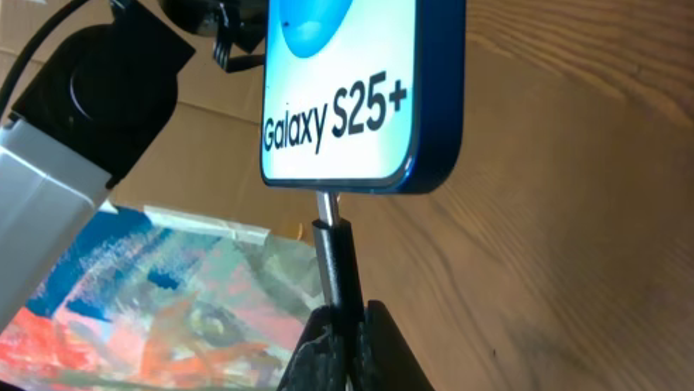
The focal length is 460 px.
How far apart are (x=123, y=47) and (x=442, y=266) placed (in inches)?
16.64

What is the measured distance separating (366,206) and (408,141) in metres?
0.70

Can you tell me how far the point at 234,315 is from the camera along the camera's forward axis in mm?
976

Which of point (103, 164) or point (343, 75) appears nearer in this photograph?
point (343, 75)

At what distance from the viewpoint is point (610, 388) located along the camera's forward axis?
0.33 metres

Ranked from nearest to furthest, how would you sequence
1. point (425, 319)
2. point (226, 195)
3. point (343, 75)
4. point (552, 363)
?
point (343, 75)
point (552, 363)
point (425, 319)
point (226, 195)

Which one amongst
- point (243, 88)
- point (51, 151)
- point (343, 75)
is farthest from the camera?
point (243, 88)

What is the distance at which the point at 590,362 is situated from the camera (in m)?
0.35

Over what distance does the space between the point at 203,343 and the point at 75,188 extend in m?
0.85

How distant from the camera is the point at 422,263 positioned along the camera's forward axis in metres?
0.58

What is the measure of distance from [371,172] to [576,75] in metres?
0.42

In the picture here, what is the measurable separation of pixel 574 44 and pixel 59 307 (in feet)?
3.10

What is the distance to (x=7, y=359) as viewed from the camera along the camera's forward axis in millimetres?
887

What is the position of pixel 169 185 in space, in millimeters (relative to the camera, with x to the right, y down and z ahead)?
(-311, -18, 797)

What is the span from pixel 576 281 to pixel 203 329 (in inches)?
31.49

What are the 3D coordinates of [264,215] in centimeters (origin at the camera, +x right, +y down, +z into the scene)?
(-15.7, 3.7, 87.0)

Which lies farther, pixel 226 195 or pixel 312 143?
pixel 226 195

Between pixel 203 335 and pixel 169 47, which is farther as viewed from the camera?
pixel 203 335

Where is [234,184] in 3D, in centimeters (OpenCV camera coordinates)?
(-20.3, -2.1, 82.3)

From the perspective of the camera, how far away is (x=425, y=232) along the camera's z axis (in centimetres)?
58.7

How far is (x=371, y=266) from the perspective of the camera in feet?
2.28

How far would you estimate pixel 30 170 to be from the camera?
0.21 meters

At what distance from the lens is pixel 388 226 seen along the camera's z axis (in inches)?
26.61
